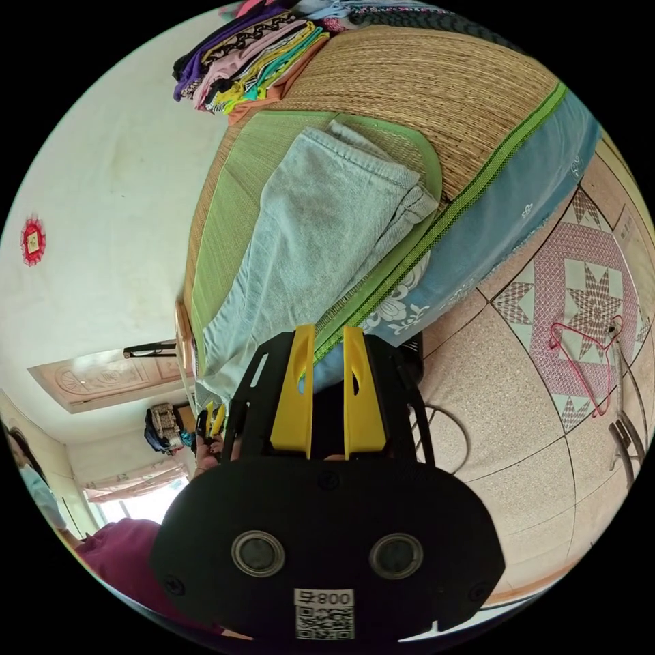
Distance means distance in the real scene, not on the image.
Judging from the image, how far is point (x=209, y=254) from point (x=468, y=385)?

1211 millimetres

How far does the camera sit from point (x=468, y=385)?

660 millimetres

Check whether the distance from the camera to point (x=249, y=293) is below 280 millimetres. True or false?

False

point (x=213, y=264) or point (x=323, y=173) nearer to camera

Point (x=323, y=173)

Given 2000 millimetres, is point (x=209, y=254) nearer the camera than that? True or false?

True

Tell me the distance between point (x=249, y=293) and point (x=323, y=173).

284 millimetres

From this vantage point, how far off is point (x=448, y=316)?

679 millimetres

